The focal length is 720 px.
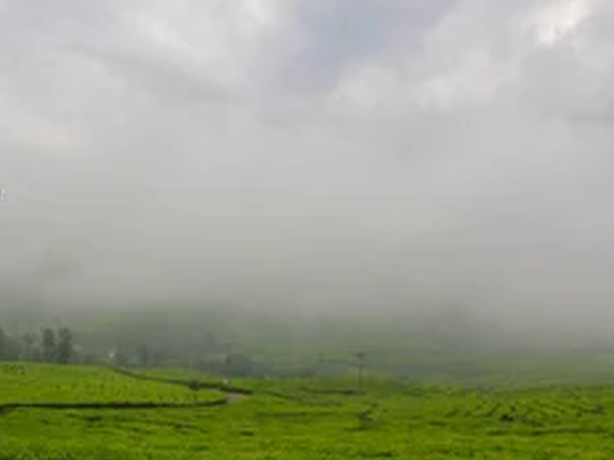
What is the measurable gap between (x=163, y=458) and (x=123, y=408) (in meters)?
30.6

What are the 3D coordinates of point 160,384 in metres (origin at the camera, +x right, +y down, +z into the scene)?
(-15.15, 15.80, 71.51)

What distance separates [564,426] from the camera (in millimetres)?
32816

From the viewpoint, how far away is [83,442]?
14.4 m

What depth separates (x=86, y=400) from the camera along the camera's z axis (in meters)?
42.0

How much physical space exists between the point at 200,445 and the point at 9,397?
26.6m

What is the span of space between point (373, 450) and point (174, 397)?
41.3 metres

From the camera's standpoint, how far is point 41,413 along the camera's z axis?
1041 inches

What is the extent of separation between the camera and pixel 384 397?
75201 mm

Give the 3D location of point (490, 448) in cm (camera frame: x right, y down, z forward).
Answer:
(386, 473, 1592)

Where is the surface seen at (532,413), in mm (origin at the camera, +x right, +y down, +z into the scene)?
(12843, 10726, 43137)

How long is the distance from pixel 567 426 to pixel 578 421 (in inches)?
131

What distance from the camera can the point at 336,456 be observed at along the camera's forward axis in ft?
42.0

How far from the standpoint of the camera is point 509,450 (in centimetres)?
1501

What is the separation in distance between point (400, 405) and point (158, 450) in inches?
1816

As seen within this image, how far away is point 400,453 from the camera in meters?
14.2

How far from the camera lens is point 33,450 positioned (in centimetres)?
1321
